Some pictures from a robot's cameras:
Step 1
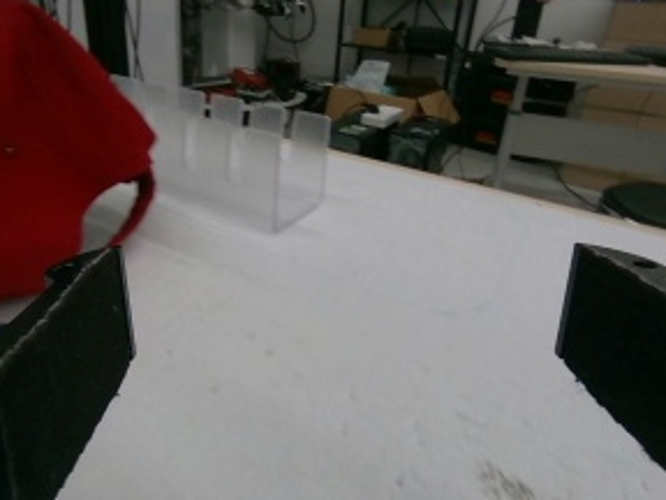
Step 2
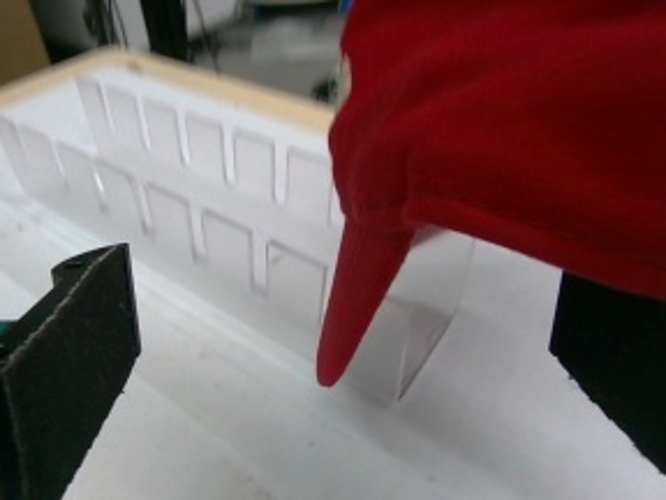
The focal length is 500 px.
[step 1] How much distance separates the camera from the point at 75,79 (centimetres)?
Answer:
25.0 centimeters
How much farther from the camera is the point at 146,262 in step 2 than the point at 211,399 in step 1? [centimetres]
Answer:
9.3 centimeters
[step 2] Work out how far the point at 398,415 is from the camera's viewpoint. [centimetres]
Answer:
22.2 centimeters
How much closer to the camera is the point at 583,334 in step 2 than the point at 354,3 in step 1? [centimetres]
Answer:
306.4 centimeters
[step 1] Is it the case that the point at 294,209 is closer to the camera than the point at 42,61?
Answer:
no
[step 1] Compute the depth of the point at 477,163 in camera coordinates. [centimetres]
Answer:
258.7 centimeters
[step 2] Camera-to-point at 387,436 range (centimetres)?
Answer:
21.5 centimeters
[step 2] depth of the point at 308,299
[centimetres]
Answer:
21.6 centimeters
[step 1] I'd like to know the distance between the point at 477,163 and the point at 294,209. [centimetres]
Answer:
238.8 centimeters
